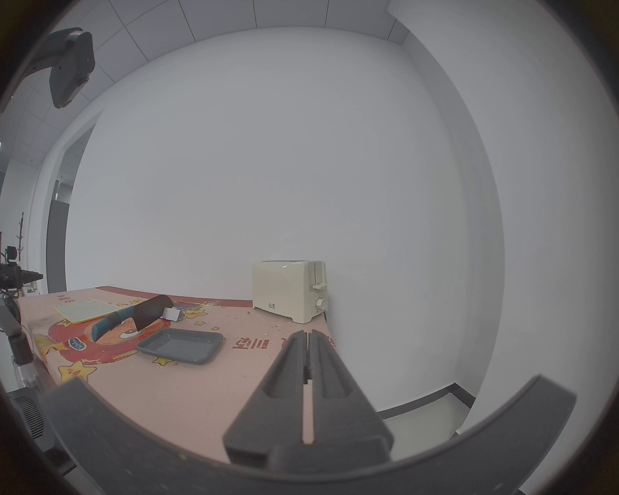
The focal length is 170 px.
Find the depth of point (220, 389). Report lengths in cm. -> 16.4
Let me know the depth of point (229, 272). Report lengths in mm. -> 635
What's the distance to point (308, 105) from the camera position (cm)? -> 68.4
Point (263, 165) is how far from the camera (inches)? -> 26.2
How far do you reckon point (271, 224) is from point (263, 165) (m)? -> 0.264
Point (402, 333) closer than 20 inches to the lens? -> no
